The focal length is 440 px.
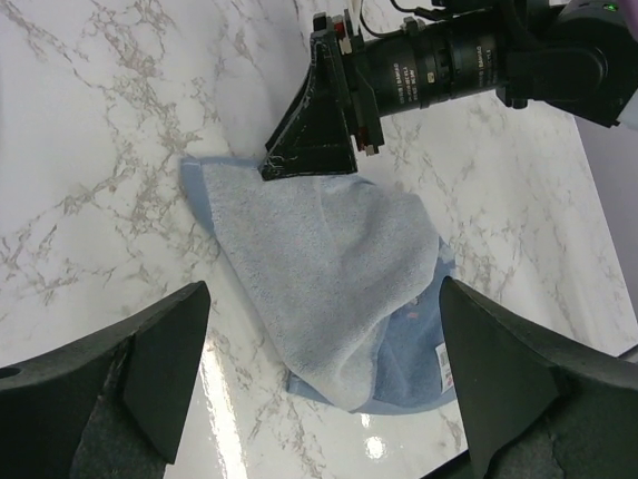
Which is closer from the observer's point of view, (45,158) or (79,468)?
(79,468)

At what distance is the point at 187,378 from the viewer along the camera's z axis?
12.8 centimetres

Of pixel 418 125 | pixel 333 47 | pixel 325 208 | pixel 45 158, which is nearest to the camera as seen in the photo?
pixel 333 47

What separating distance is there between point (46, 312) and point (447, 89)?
12.09 inches

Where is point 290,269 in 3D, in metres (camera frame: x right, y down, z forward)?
(-0.025, 0.025, 0.379)

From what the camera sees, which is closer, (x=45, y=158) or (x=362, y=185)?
(x=45, y=158)

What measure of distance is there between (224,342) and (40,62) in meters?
0.244

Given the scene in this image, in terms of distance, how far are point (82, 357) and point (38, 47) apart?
322mm

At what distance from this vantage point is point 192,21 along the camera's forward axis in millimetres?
385

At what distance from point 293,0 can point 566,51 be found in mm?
302

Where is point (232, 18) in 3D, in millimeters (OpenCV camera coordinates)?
(-81, -207, 408)

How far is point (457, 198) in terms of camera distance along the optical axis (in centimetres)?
51.6

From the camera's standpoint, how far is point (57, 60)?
1.053 ft

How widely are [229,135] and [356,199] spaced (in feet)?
0.438

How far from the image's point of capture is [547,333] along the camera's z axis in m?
0.098

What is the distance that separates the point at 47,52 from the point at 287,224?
221 mm

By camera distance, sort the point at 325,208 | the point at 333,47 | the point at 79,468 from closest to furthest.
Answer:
the point at 79,468, the point at 333,47, the point at 325,208

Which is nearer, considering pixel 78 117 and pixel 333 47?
pixel 333 47

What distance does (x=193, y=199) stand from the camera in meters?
0.348

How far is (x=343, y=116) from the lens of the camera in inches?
12.11

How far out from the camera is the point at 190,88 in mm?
371

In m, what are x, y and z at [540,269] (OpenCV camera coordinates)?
(0.295, 0.039, 0.572)

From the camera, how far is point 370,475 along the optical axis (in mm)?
378
